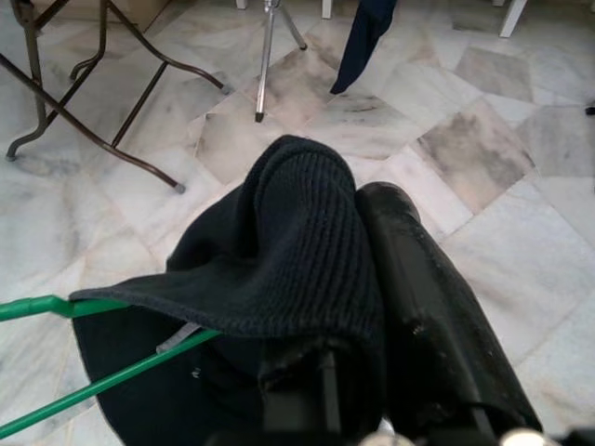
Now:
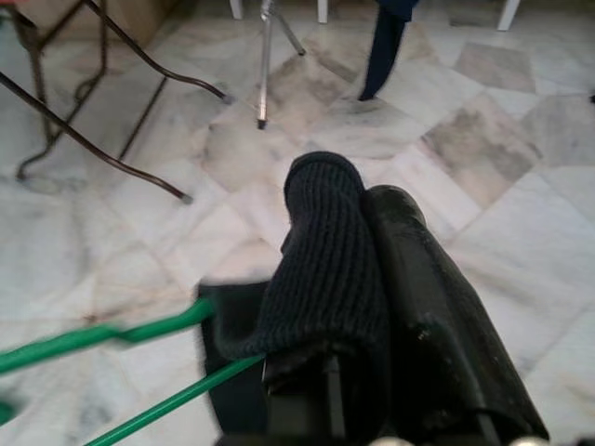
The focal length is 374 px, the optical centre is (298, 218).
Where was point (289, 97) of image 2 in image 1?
[288, 91]
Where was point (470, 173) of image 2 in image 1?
[463, 178]
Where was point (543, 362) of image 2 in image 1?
[522, 368]
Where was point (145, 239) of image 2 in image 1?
[136, 226]
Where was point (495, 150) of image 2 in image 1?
[489, 156]
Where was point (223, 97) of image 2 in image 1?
[221, 87]
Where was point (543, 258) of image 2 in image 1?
[529, 266]
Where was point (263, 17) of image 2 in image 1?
[266, 8]
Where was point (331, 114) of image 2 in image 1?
[329, 111]
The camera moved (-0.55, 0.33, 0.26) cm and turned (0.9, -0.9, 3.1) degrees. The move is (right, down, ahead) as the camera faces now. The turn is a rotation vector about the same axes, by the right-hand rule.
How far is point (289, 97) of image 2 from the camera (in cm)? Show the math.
In image 1: (288, 91)
Lens distortion: small
Without the rotation = (288, 91) rotated by (-0.9, 0.9, -3.1) degrees = (287, 98)
Parallax in x = 287 − 289 = -2 px, too small to triangulate
Depth by eye ≈ 135.2 cm
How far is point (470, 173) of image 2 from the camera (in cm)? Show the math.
In image 1: (463, 178)
Lens distortion: small
Without the rotation = (463, 178) rotated by (-0.9, 0.9, -3.1) degrees = (468, 175)
Parallax in x = 468 − 470 = -2 px, too small to triangulate
Depth by eye ≈ 111.0 cm
